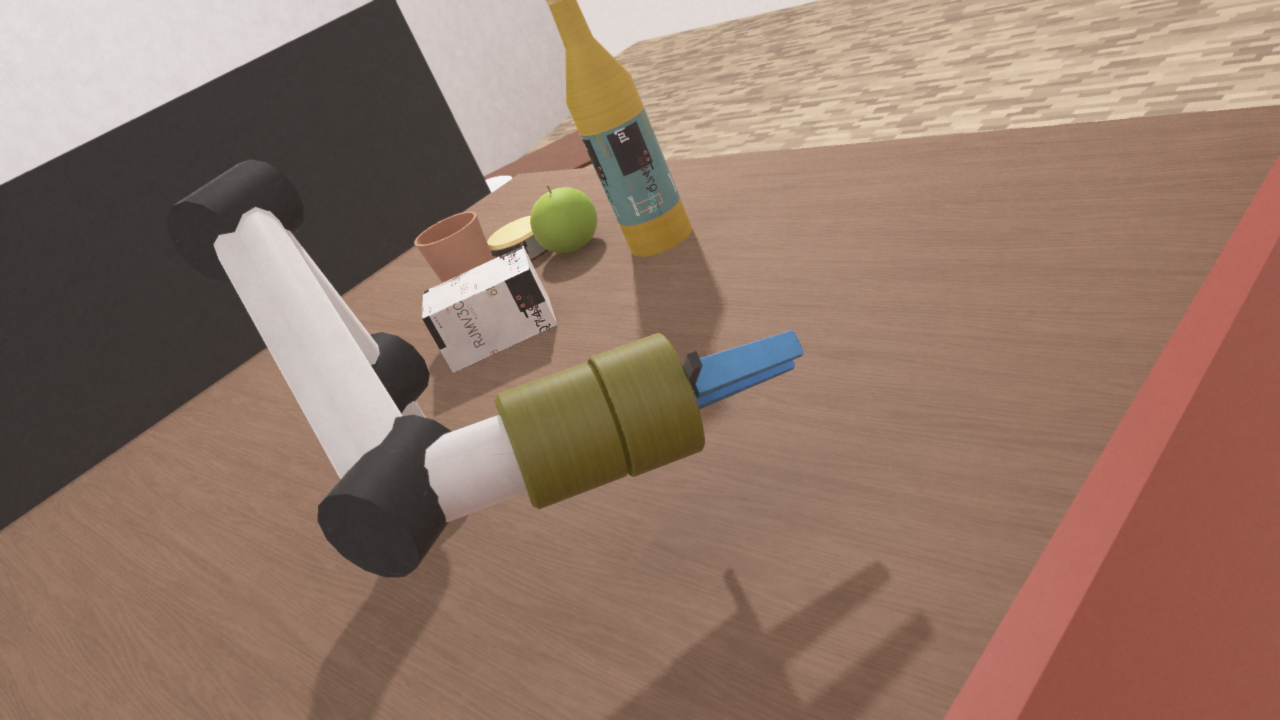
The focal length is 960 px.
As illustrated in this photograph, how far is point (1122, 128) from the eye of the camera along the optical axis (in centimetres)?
89.7

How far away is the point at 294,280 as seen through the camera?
64.2cm

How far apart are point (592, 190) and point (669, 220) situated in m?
0.337

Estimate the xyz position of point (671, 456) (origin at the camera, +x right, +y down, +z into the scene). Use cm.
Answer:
(1.9, 5.7, 57.1)

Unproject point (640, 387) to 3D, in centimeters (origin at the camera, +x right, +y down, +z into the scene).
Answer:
(0.0, 1.6, 55.3)

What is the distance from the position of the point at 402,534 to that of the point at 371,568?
0.155ft

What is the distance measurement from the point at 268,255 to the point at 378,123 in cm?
97.8

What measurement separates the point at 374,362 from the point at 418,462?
0.227m

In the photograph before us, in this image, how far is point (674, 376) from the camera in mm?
556

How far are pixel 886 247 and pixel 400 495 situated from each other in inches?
20.95

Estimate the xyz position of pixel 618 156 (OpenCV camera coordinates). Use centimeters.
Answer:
(-2.3, -21.7, 102.6)

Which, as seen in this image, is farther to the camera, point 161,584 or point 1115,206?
point 161,584

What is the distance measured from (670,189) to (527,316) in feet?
0.707

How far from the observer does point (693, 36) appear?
657.9 centimetres

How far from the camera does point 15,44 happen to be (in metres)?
3.379

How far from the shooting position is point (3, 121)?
3330mm

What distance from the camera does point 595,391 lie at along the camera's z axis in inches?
21.82

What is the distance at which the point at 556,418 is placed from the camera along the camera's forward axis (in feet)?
1.793

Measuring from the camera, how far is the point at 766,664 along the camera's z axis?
20.63 inches

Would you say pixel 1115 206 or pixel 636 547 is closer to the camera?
pixel 636 547

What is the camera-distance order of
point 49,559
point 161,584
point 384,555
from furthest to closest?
point 49,559, point 161,584, point 384,555

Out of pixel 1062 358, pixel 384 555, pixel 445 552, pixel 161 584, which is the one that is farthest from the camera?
pixel 161 584
